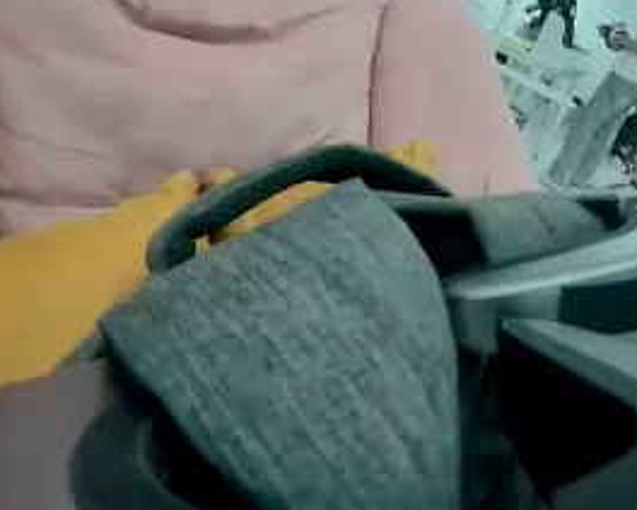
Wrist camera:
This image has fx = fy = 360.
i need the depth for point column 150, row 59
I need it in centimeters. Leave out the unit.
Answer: 23.4
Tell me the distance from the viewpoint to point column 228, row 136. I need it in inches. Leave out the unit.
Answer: 11.5
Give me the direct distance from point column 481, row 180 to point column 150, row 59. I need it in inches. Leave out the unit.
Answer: 13.0
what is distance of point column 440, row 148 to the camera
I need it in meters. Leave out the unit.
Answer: 0.369
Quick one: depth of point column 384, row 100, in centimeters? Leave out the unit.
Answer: 37.8
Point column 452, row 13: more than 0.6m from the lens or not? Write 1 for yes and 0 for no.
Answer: 0
